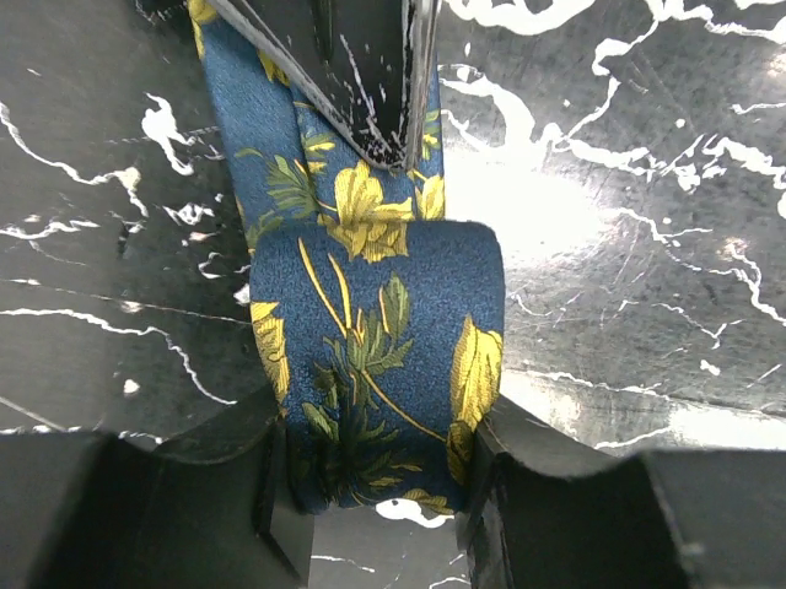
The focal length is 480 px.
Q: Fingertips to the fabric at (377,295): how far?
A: 6.1 centimeters
